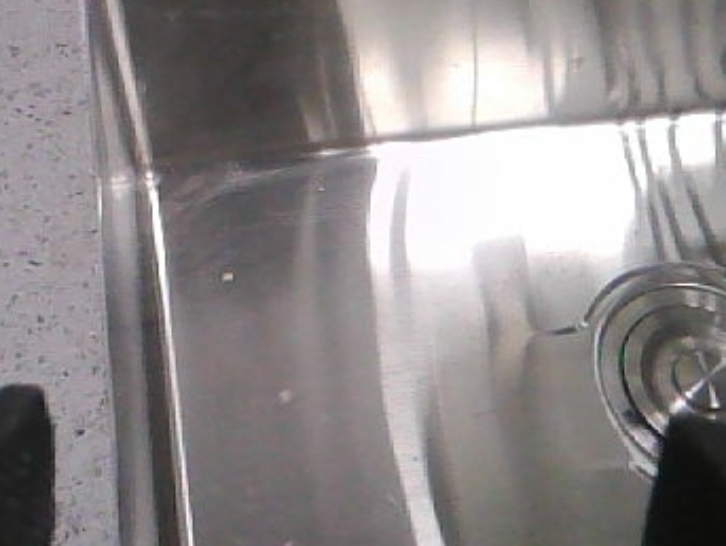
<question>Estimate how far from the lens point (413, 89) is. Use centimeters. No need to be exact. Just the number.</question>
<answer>56</answer>
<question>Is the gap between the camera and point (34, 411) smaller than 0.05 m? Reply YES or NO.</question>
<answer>NO</answer>
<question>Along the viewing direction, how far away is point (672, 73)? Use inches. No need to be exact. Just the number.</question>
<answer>23</answer>
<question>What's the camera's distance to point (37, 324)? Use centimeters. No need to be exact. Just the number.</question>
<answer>31</answer>
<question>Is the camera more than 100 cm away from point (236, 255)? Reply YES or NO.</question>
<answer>NO</answer>
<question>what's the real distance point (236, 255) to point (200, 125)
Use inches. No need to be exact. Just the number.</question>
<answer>3</answer>
